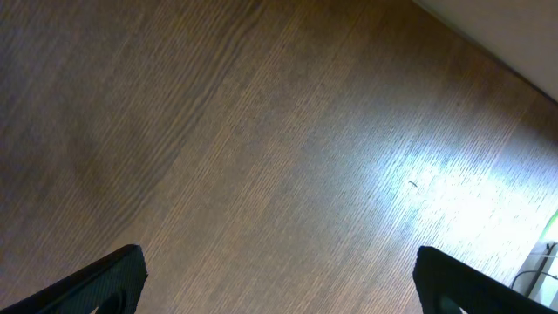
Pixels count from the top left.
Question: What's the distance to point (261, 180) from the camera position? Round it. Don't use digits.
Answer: Twenty-eight centimetres.

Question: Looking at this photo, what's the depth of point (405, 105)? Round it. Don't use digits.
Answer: Twenty-nine centimetres.

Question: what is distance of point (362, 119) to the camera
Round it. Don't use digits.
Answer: Twenty-nine centimetres.

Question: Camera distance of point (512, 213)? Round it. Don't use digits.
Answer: Thirty-one centimetres.

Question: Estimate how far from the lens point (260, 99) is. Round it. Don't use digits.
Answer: Twenty-eight centimetres.

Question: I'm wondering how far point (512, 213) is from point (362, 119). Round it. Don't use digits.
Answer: Twenty centimetres.

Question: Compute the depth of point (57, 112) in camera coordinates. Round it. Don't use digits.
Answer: Twenty-six centimetres.

